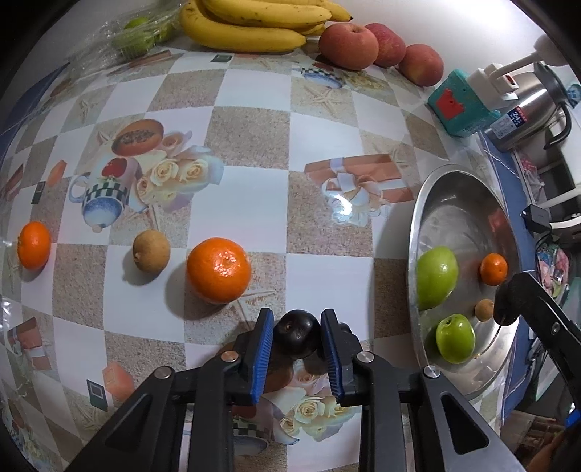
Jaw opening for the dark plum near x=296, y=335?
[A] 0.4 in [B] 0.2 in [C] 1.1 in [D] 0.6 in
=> [C] 1.1 in
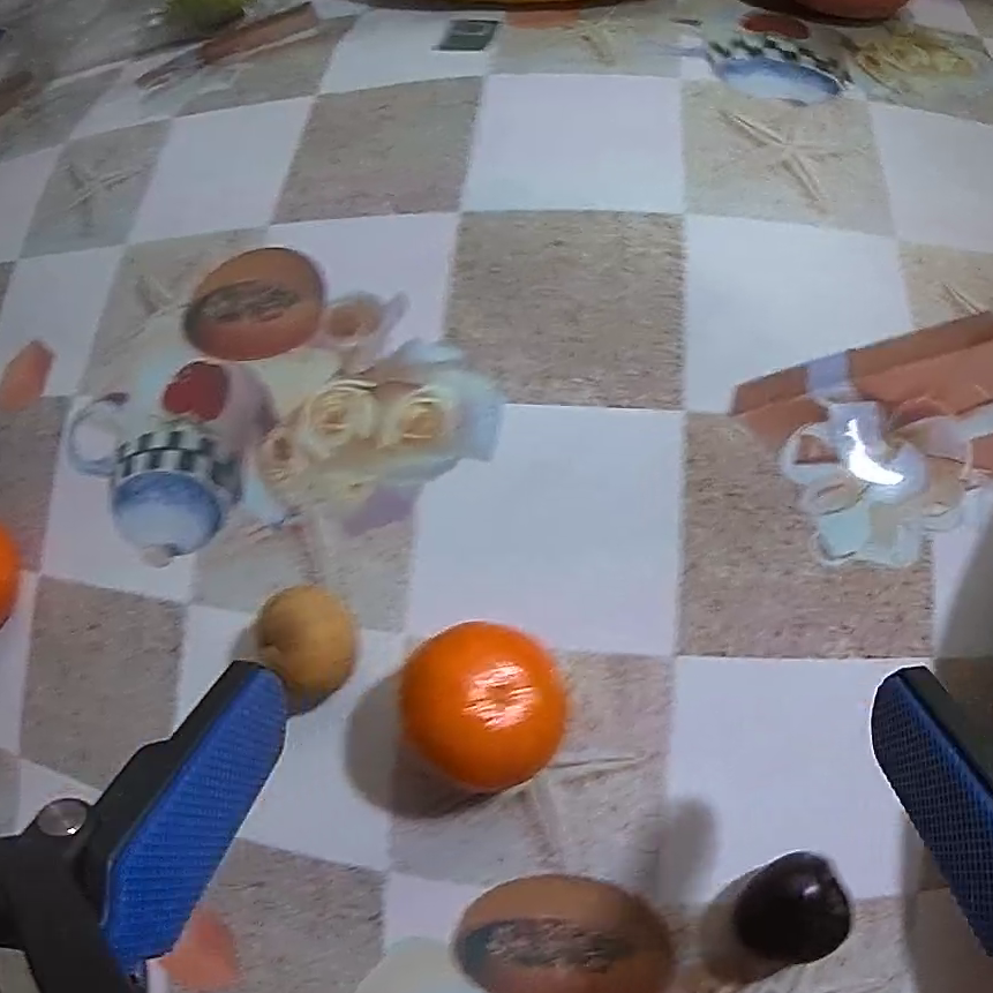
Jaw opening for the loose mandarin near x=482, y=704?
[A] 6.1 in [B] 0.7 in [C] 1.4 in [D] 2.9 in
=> [C] 1.4 in
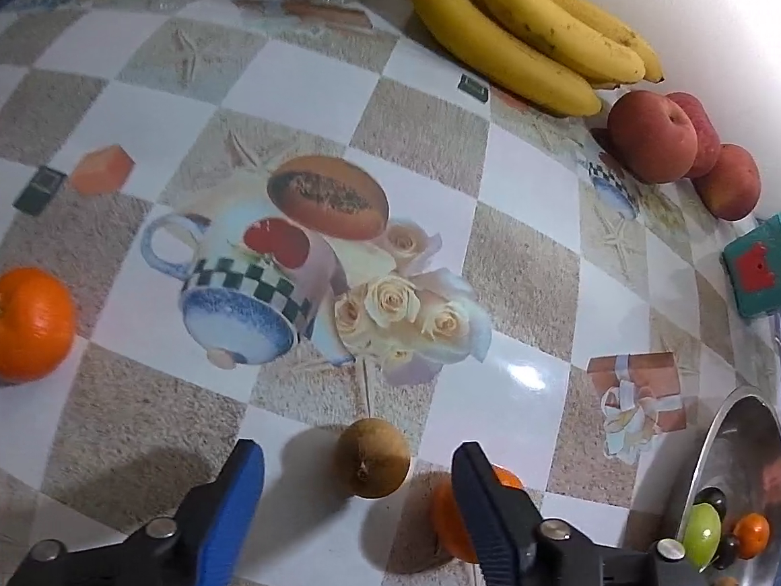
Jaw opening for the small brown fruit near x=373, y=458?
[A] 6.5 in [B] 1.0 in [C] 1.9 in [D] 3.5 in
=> [B] 1.0 in
